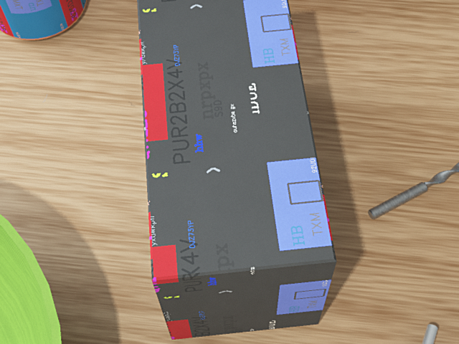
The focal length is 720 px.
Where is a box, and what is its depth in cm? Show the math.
Location: (231, 169)
Edges: (146, 170), (317, 161)
Apparent size = √((317 − 146)² + (170 − 161)²) = 171 px
Actual size ≈ 6.2 cm
Depth = focal length × actual size / apparent size = 720 × 6.2 / 171 = 26.1 cm
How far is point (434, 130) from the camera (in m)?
0.350
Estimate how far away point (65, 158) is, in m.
0.347
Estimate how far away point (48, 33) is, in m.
0.375
